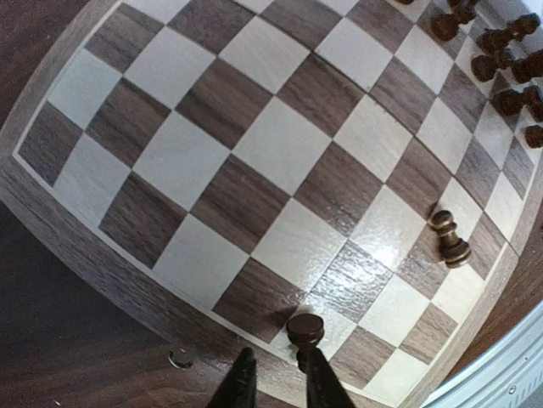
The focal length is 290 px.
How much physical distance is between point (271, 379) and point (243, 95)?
0.423 feet

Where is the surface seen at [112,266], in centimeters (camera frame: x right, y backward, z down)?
(-7.3, -10.8, 2.3)

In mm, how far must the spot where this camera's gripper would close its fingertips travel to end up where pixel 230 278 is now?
41

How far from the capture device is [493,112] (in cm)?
13.0

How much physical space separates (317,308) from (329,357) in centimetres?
2.8

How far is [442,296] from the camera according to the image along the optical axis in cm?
13.1

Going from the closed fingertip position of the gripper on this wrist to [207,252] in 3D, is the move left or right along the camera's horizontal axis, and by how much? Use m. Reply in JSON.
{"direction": "left", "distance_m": 0.031}

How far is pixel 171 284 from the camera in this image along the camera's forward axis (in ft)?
0.37

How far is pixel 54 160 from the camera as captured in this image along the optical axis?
101 mm

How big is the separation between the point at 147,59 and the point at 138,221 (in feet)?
0.23

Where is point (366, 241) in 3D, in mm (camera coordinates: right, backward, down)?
(38, -123, 13)

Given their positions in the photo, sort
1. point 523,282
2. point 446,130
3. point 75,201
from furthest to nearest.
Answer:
1. point 523,282
2. point 446,130
3. point 75,201

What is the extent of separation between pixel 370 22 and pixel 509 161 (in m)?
0.12

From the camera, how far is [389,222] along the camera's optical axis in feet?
0.41

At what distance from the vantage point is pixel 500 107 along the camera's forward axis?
0.13 m

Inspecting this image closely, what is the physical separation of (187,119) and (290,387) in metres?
0.13

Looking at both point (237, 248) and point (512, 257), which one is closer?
point (237, 248)

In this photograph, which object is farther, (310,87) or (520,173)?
(520,173)

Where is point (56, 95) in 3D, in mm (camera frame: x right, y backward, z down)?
(-105, -98, -55)

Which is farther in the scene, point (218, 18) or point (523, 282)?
point (523, 282)

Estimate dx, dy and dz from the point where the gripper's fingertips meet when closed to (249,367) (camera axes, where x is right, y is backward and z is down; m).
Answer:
(-0.010, 0.014, -0.005)

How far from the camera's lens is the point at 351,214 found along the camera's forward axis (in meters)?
0.12

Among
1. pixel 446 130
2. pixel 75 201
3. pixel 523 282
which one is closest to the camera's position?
pixel 75 201

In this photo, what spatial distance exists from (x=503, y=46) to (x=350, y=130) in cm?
12.7

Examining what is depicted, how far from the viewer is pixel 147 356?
0.14 m

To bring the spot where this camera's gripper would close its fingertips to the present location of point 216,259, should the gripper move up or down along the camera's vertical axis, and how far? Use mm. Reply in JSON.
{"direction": "up", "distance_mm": 34}

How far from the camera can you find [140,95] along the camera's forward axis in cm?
10.5
